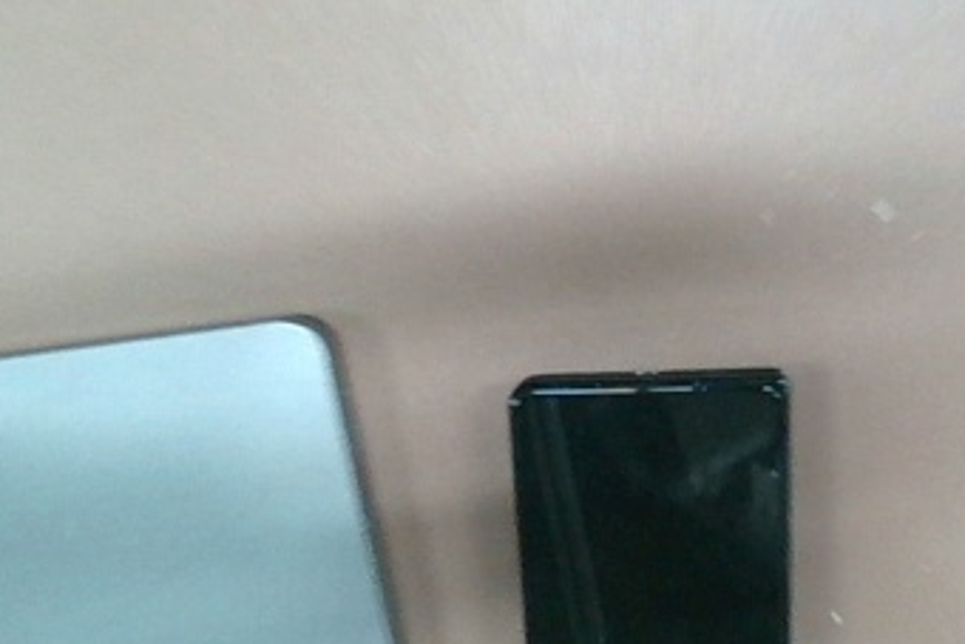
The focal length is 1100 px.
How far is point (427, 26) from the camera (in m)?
0.262
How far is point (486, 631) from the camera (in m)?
0.304
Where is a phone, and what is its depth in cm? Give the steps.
Position in the image: (648, 475)
Edges: (525, 639), (786, 636)
Span in the image = sqrt((786 - 525)^2 + (639 - 636)^2) = 261 px
Actual span ≈ 6.9 cm
Distance from the camera = focal length * actual span / span in the image = 1100 * 6.9 / 261 = 29.1 cm
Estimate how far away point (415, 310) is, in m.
0.281
